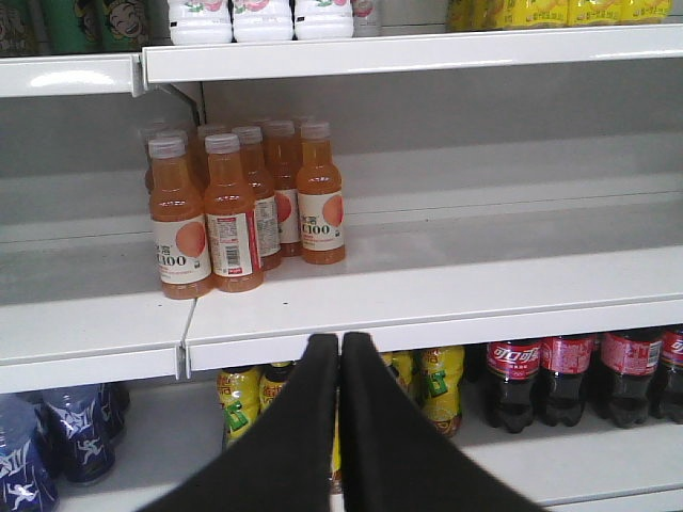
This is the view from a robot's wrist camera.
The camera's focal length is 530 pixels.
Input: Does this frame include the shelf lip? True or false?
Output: True.
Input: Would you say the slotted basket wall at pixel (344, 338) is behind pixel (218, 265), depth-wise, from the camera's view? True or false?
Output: This photo doesn't show any slotted basket wall.
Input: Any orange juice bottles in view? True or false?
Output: True.
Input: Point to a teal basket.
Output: I can't see the teal basket here.
